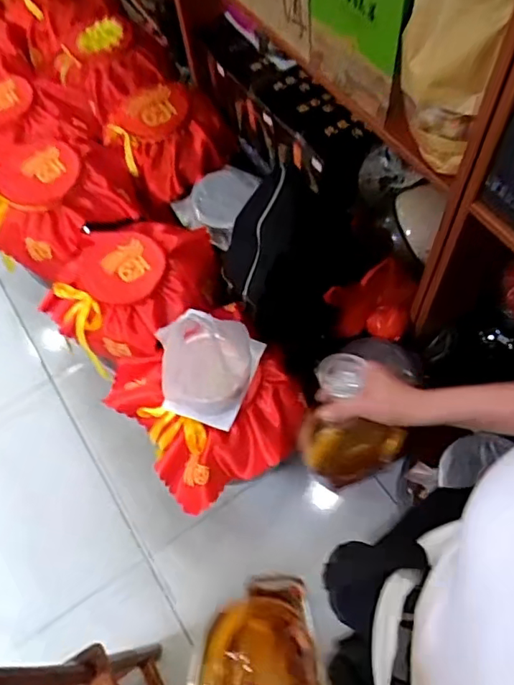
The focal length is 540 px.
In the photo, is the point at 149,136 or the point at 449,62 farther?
the point at 149,136

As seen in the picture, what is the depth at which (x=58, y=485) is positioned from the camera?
1.304 metres

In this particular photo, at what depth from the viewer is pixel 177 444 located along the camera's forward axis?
3.463 feet

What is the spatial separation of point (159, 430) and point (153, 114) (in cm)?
79.7

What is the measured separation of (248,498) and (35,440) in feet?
1.787

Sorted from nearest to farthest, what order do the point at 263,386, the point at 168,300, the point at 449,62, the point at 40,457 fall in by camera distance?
the point at 449,62
the point at 263,386
the point at 168,300
the point at 40,457

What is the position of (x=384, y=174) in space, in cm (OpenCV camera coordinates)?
(29.3, -38.5, 122.1)

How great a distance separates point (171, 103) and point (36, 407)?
844mm

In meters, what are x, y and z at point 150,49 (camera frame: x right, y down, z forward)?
(-0.279, -0.771, 1.429)

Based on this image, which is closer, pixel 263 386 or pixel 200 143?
pixel 263 386

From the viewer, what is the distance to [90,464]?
1356mm

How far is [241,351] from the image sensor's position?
949 mm

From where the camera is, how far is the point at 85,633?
4.035ft

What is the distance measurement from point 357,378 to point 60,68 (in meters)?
1.312

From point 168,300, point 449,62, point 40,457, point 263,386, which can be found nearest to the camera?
point 449,62

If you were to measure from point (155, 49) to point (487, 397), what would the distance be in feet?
4.362

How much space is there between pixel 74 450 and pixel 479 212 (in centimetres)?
107.6

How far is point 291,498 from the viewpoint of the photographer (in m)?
1.356

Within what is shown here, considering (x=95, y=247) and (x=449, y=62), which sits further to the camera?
(x=95, y=247)

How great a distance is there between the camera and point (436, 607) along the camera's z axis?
35.7 cm

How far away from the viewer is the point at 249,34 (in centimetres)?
128.2

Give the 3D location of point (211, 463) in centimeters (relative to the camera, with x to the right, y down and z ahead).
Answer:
(-8.8, 23.4, 104.2)

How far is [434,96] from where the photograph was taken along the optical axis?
2.490ft
